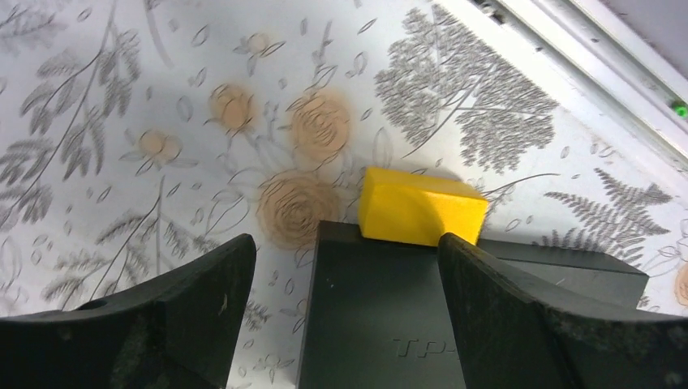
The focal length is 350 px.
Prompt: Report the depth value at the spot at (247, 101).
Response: Roughly 15.3 cm

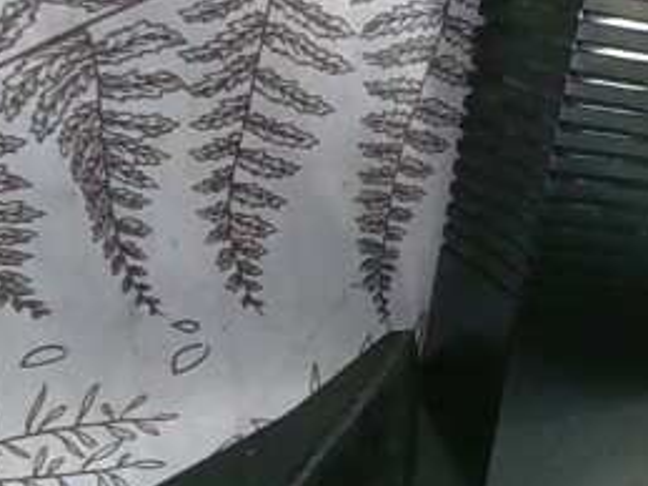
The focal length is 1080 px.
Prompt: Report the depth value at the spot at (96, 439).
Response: Roughly 14.8 cm

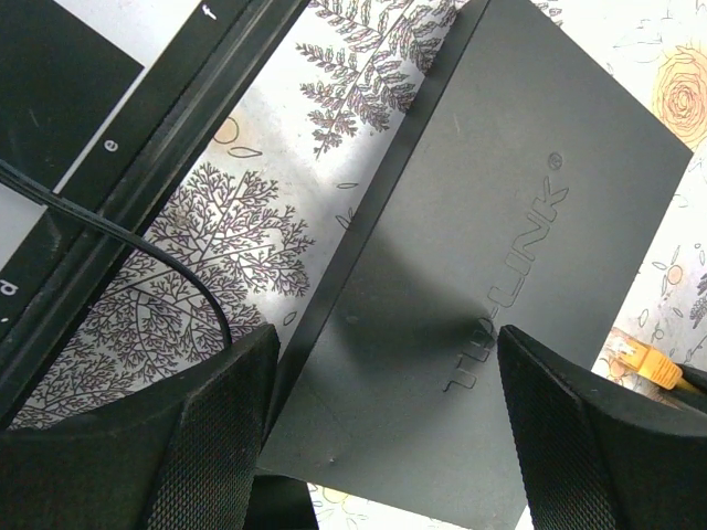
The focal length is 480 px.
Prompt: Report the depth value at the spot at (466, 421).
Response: Roughly 15.1 cm

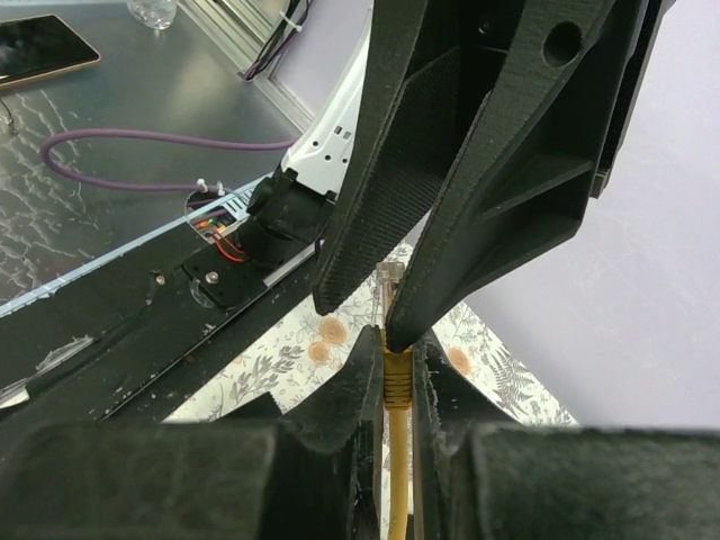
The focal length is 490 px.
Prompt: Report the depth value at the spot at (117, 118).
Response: Roughly 62.6 cm

